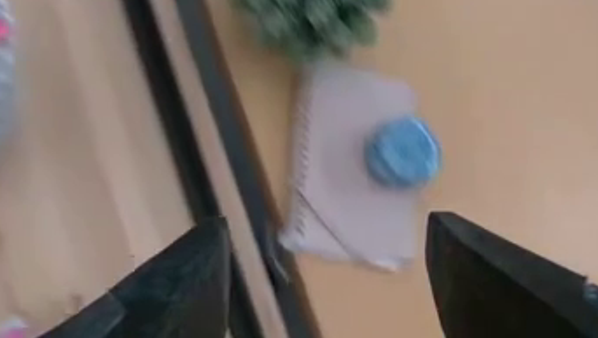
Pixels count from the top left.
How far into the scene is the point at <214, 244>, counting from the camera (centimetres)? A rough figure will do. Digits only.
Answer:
9
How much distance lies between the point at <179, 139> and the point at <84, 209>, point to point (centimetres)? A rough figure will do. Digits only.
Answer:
9
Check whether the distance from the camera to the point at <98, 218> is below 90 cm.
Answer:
Yes.
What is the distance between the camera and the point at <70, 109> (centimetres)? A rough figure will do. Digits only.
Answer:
43
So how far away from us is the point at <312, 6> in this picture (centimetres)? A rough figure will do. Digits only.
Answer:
41
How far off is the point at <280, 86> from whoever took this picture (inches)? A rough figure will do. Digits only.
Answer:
20
